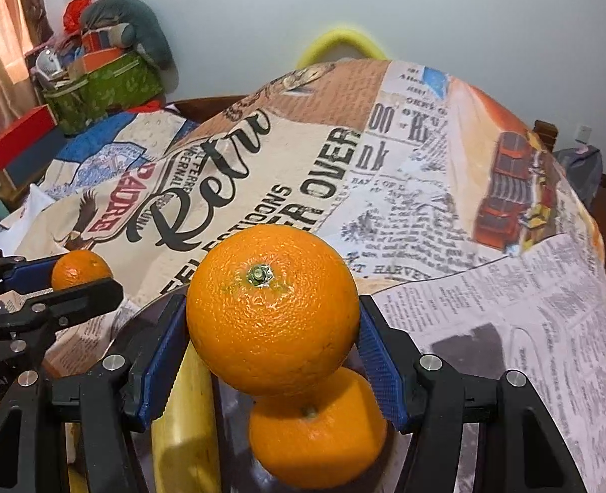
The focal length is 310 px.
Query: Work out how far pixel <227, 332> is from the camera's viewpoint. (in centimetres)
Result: Approximately 8.9 centimetres
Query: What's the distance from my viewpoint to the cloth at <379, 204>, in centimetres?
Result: Approximately 31.6 centimetres
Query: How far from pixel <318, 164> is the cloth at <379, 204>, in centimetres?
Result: Approximately 10.0 centimetres
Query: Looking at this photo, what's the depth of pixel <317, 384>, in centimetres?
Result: Approximately 9.8 centimetres
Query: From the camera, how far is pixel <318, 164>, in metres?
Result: Approximately 0.372 metres
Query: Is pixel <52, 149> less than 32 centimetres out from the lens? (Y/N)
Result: N
